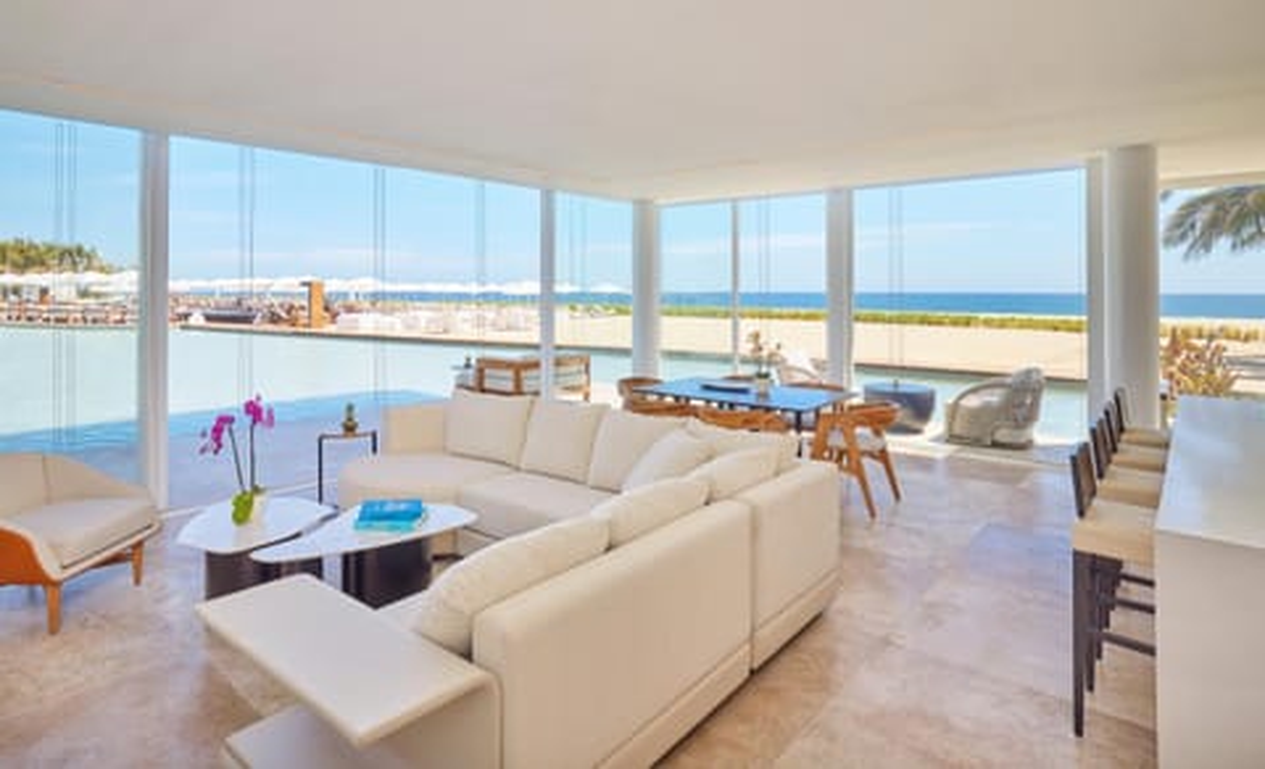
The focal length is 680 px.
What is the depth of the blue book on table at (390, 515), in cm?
299.4
